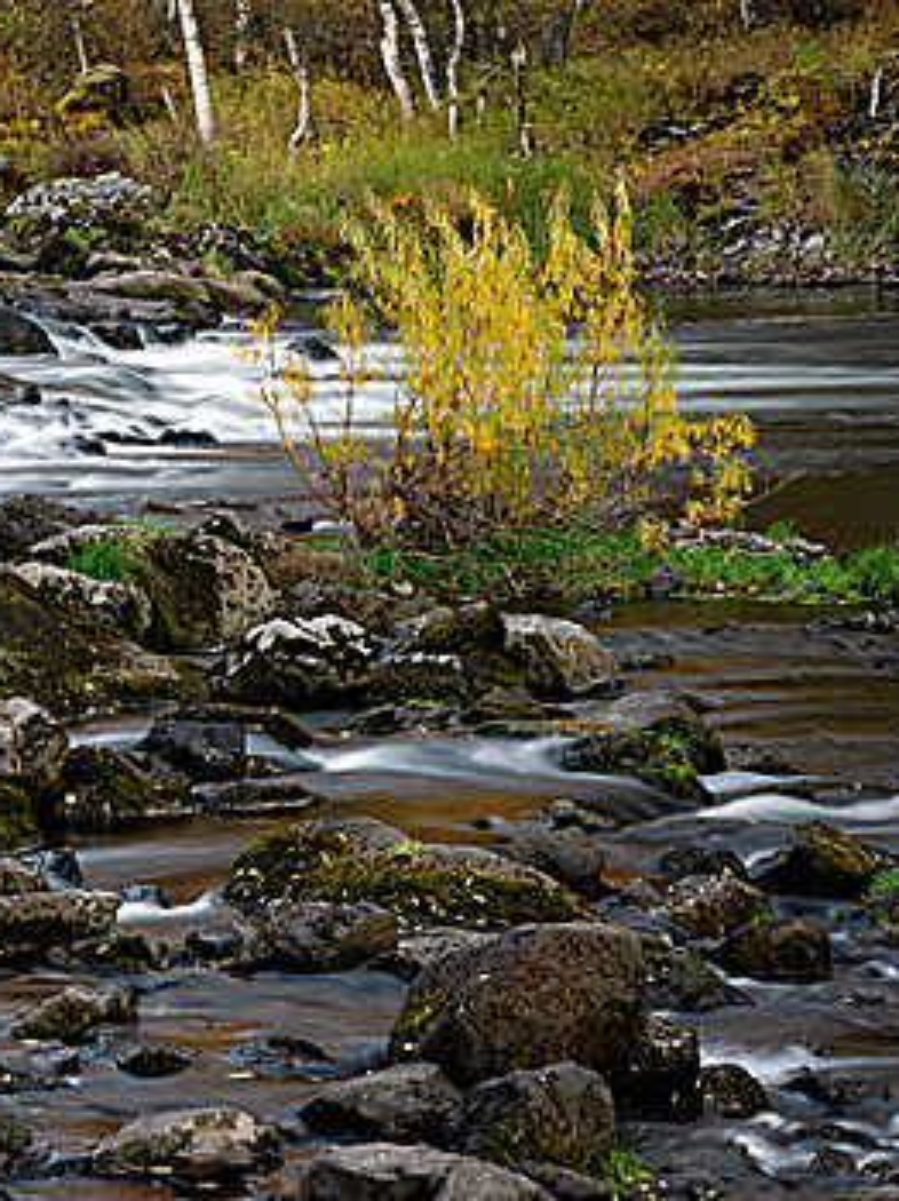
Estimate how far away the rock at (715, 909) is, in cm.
1231.2
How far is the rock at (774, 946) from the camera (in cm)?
1145.3
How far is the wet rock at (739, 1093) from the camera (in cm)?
965.2
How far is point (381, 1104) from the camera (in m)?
9.148
